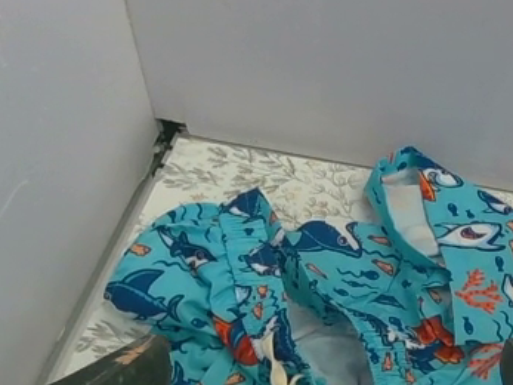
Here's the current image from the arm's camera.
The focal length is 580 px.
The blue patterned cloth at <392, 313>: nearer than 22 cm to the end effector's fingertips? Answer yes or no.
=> No
